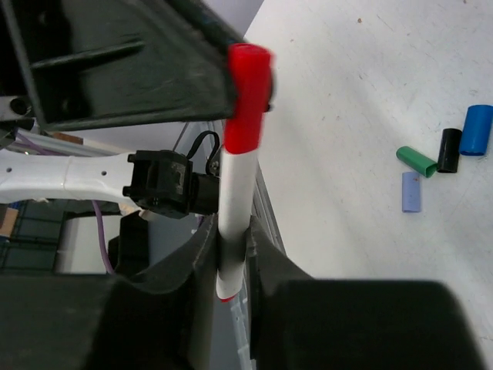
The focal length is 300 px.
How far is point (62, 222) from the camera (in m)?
2.176
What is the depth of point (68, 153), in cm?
63.3
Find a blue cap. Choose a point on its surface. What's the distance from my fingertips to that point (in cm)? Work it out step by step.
Where the fingertips would meet: pixel (233, 223), depth ≈ 14.9 cm
Blue cap: pixel (474, 139), depth ≈ 19.2 cm
Forward = object depth − fingertip depth = 19.2 − 14.9 = 4.3 cm
Right of the fingertips ≈ 15.3 cm
Down from the fingertips ≈ -4.9 cm
Total distance = √(forward² + right² + down²) = √(4.3² + 15.3² + (-4.9)²) = 16.6 cm
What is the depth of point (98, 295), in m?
0.033
